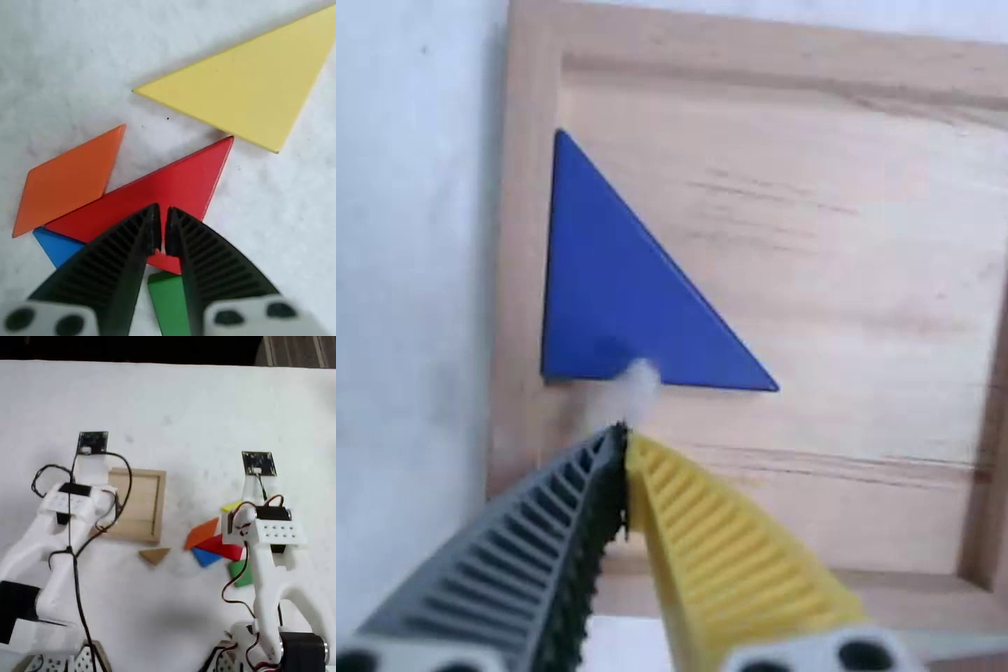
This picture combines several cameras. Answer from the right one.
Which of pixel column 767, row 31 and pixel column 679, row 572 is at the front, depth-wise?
In this photo, of pixel column 767, row 31 and pixel column 679, row 572, the one closer to the camera is pixel column 679, row 572.
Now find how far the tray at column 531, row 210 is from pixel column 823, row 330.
A straight line from pixel column 823, row 330 to the tray at column 531, row 210 would be 2.7 inches long.
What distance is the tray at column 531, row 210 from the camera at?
The z-distance from the camera to the tray at column 531, row 210 is 5.1 inches.
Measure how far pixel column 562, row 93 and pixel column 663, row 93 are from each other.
The real-world distance between pixel column 562, row 93 and pixel column 663, row 93 is approximately 0.8 inches.
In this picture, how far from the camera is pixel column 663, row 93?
Pixel column 663, row 93 sits 5.0 inches from the camera.
